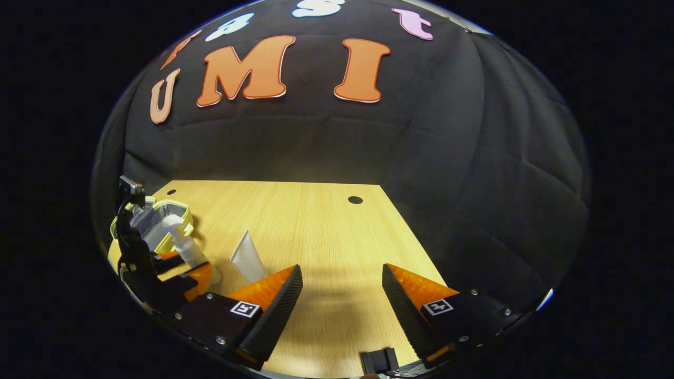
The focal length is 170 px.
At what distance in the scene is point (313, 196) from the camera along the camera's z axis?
0.618 m

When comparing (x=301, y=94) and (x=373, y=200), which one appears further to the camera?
(x=373, y=200)

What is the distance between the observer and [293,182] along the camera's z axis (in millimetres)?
703

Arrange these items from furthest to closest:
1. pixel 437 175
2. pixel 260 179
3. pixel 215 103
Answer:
pixel 260 179 → pixel 437 175 → pixel 215 103

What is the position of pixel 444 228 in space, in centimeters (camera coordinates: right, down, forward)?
(48.3, 17.2, 64.5)

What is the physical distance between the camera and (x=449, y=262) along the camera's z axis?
2.134 ft

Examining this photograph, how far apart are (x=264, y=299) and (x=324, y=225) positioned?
39.3 centimetres

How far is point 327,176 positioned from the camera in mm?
702

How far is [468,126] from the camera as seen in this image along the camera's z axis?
43.3cm

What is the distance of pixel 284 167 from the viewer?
0.648 metres

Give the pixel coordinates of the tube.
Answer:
(247, 258)

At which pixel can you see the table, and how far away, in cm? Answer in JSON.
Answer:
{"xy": [316, 231], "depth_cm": 44.9}

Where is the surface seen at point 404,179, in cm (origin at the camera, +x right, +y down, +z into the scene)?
(29.1, -7.8, 70.4)

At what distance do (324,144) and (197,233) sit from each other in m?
0.555

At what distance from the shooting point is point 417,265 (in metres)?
0.348

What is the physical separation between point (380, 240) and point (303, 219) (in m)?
0.232

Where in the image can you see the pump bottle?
(184, 248)

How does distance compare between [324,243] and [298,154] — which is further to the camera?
[298,154]

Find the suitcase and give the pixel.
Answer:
(158, 218)

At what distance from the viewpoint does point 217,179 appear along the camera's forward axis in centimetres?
63.5

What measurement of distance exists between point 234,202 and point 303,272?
0.399 m
